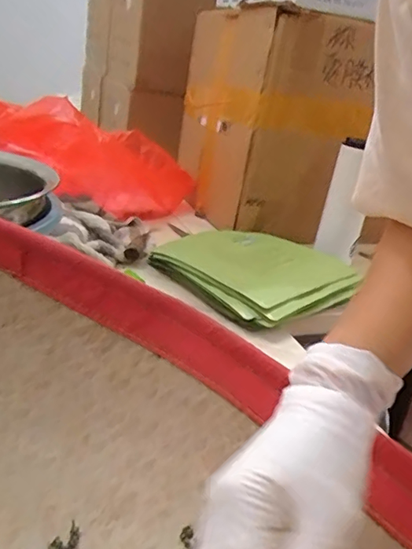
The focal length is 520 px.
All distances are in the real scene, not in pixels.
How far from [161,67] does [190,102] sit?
0.732ft

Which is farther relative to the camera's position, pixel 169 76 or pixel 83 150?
pixel 169 76

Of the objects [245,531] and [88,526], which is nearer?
[245,531]

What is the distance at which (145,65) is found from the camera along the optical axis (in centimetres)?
130.1

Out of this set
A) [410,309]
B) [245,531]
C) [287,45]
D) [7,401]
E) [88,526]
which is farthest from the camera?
[287,45]

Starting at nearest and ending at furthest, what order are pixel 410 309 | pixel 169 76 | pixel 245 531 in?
pixel 245 531 → pixel 410 309 → pixel 169 76

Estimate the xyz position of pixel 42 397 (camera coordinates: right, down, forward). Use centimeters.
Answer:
(-13.4, 10.1, 42.6)

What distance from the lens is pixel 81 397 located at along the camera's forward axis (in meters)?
0.432

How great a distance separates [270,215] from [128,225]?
26.0 centimetres

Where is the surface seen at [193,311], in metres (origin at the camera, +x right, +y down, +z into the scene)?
(-0.011, 0.031, 0.438)

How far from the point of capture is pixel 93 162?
888 millimetres

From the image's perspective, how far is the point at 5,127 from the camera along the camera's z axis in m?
0.850

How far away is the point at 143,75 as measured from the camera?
1305 millimetres

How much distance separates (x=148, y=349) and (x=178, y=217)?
66.8 centimetres

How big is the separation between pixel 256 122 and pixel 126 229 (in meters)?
0.293

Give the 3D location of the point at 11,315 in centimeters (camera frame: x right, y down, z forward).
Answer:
(-16.9, 3.5, 44.8)

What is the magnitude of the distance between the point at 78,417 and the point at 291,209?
64.9 centimetres

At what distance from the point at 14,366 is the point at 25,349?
1.7 centimetres

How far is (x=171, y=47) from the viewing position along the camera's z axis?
51.54 inches

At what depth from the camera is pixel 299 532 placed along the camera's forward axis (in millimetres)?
231

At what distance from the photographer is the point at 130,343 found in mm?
454

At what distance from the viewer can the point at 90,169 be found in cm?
88.3
